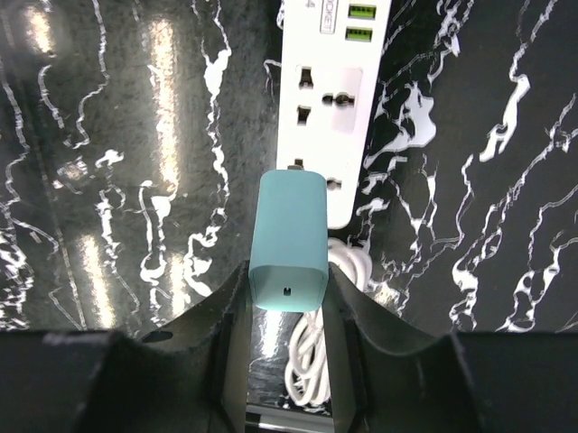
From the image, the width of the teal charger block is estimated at 27 millimetres.
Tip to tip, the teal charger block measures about 56 millimetres.
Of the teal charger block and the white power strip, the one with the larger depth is the white power strip.
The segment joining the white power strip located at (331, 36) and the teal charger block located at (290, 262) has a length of 116 millimetres.
